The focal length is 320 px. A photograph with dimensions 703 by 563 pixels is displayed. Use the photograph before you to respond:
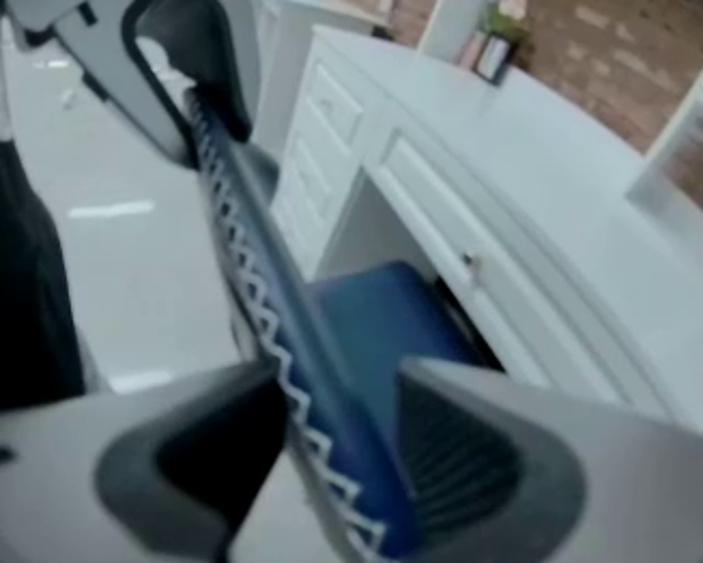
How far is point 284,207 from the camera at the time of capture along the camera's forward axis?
3.371ft

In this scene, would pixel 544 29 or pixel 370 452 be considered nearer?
pixel 370 452

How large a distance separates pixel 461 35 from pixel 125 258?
133.3cm

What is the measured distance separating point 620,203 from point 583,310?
14.64 inches

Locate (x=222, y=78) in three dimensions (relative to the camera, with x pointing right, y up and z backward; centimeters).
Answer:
(-7.5, 11.3, -15.0)

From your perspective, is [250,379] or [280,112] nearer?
[250,379]

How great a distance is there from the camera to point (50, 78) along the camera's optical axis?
47.49 inches

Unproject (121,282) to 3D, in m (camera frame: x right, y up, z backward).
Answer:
(-0.702, -0.032, -0.870)

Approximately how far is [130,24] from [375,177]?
506 mm

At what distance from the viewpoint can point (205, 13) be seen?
12.6cm

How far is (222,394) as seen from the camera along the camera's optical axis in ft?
0.242

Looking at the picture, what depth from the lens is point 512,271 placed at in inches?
15.16

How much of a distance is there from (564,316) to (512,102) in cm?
73.0

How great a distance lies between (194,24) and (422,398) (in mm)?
214

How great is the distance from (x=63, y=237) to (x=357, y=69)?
1074 mm

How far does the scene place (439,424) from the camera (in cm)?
8.1

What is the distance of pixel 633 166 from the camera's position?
613 mm

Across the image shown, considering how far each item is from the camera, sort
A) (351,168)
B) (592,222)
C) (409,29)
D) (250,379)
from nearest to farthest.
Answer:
(250,379), (592,222), (351,168), (409,29)

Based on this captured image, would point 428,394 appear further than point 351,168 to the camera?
No

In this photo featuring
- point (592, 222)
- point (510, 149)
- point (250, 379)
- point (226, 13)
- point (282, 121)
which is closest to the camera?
point (250, 379)

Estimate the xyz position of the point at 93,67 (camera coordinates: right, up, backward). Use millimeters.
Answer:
(-110, 84, -92)

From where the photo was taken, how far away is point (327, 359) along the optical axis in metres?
0.097

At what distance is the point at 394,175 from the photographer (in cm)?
53.9
